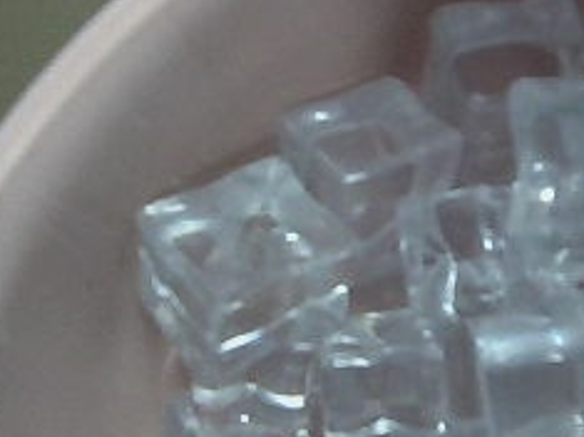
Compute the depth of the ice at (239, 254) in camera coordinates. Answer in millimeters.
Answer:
About 166 mm
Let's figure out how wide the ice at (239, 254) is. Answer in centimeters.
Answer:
About 2.9 cm
